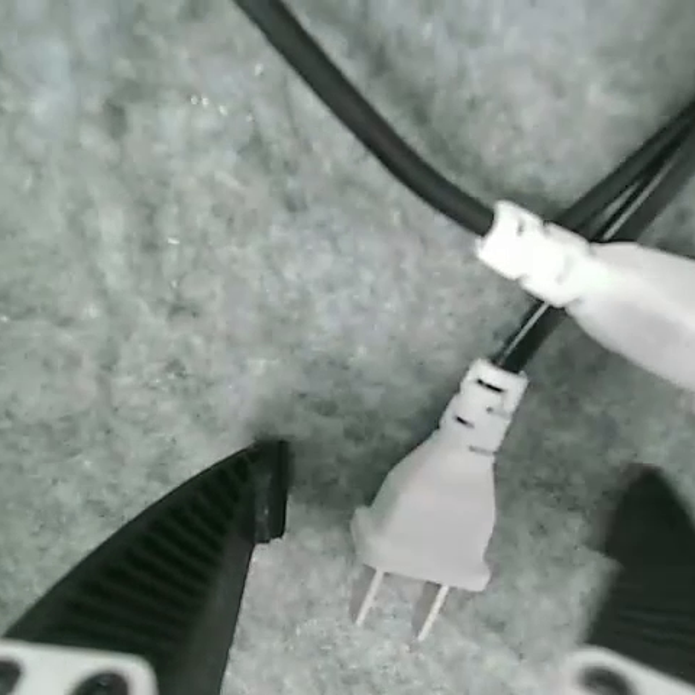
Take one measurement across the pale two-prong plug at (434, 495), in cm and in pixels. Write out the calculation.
Physical span ~ 2.0 cm
Endpoints: (381, 485), (496, 507)
Span in the image = sqrt((496 - 381)**2 + (507 - 485)**2) = 117 px
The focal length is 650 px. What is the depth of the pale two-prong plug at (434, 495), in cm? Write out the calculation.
Distance from the camera = focal length * physical span / span in the image = 650 * 2.0 / 117 = 11.1 cm
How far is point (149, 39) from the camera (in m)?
0.09
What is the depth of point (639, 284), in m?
0.09
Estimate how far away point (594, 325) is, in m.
0.09
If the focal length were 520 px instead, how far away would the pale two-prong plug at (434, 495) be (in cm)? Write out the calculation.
Distance from the camera = focal length * physical span / span in the image = 520 * 2.0 / 117 = 8.9 cm
